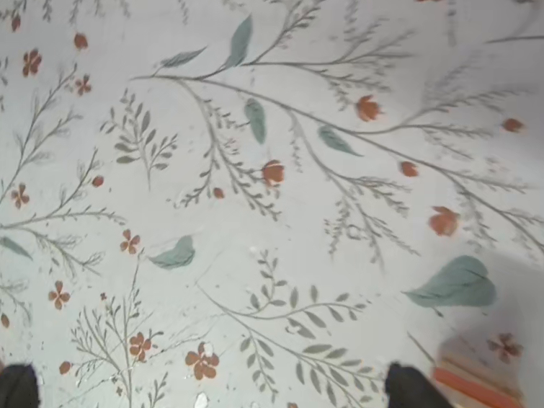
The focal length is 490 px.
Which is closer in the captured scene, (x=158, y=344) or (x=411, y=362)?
(x=411, y=362)

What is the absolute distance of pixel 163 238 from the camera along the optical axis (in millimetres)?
258

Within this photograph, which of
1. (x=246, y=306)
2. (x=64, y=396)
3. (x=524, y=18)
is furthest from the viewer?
(x=64, y=396)

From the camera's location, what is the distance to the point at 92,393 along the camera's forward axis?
27.0 cm

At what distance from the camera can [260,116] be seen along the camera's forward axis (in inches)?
9.61

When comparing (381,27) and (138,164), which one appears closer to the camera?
(381,27)

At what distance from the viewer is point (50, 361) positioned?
0.909 feet

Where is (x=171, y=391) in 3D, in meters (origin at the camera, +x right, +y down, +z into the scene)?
(-0.053, 0.086, 0.257)

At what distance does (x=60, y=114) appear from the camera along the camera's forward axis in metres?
0.278

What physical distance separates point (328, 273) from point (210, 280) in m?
0.059

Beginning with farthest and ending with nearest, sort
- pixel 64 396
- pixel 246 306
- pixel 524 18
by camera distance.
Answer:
1. pixel 64 396
2. pixel 246 306
3. pixel 524 18

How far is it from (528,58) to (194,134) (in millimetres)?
156

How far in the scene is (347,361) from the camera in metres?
0.234

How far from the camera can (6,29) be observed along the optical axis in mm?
292

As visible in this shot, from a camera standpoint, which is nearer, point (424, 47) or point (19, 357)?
point (424, 47)

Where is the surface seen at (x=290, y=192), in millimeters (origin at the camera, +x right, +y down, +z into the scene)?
(8, -7, 240)

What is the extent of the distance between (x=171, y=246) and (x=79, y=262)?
0.059 metres

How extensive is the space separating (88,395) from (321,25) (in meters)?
0.221

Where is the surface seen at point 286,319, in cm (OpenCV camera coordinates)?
(0.5, 4.9, 24.1)

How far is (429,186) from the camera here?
0.224 metres

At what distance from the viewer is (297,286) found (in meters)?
0.239

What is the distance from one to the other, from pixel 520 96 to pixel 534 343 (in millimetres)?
92

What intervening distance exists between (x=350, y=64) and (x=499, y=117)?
67 millimetres
